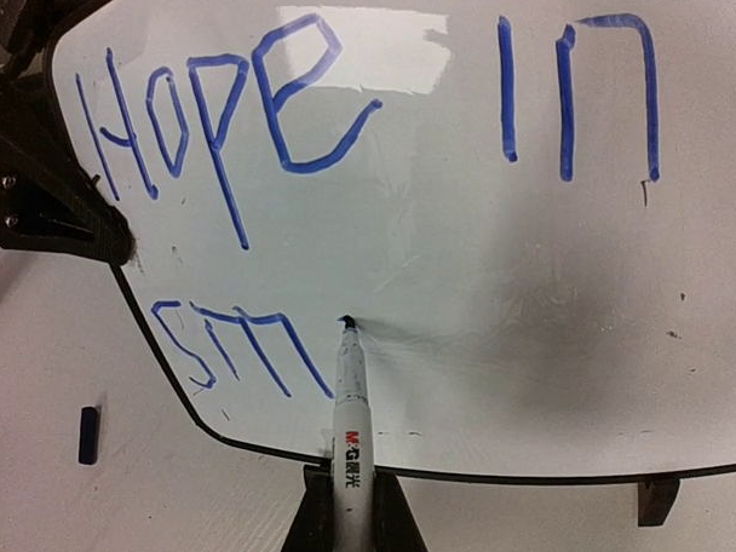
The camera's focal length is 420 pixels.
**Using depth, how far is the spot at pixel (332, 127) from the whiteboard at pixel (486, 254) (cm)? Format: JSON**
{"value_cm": 5.2}

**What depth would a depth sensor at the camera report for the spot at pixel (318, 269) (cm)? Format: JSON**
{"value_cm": 12.7}

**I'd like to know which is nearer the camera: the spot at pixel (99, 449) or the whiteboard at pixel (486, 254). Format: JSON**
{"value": "whiteboard at pixel (486, 254)"}

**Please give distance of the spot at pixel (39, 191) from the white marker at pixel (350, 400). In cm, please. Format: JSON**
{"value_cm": 15.9}

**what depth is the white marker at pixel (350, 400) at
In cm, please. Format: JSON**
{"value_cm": 10.5}

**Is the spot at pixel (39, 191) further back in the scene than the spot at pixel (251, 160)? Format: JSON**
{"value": true}

